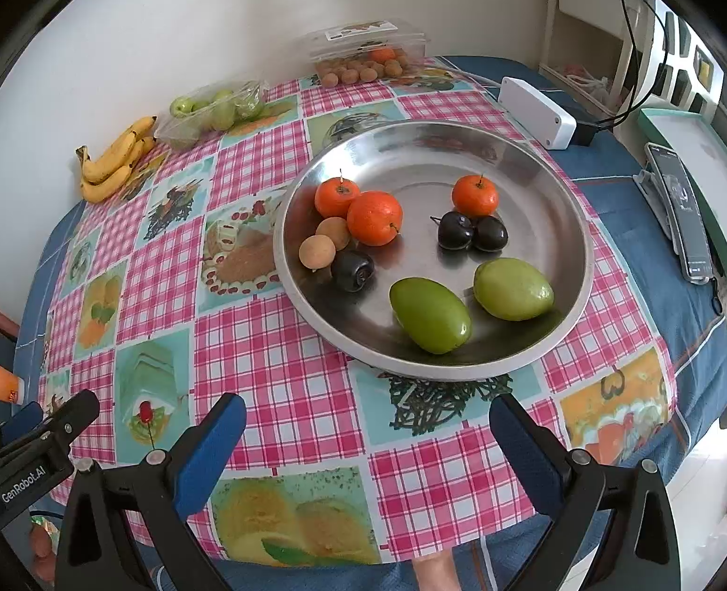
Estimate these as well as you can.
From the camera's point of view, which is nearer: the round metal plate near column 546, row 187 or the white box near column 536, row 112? round metal plate
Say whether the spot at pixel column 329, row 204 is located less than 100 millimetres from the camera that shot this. No.
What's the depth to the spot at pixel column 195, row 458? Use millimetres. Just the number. 63
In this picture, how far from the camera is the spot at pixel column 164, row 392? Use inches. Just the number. 7.4
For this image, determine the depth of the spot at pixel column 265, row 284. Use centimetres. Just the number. 21.7
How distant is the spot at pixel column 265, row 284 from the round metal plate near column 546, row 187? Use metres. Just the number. 0.245
